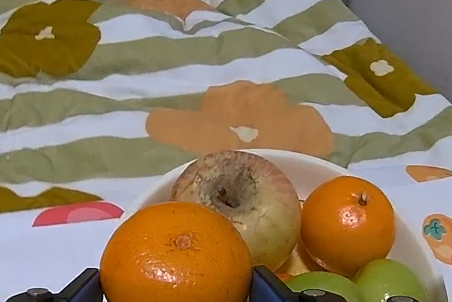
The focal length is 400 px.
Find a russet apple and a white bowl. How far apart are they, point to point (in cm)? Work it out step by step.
Russet apple: pixel (243, 186), depth ≈ 20.4 cm
White bowl: pixel (306, 171), depth ≈ 26.6 cm
Offset across the image ≈ 5.6 cm
Depth offset = 26.6 - 20.4 = 6.2 cm
Straight-line distance = √(offset across the image² + depth offset²) = √(5.6² + 6.2²) = 8.4 cm
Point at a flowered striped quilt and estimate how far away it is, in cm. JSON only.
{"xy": [55, 93], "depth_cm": 66.2}
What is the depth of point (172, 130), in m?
0.599
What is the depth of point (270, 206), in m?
0.197
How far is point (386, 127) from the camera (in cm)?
62.6
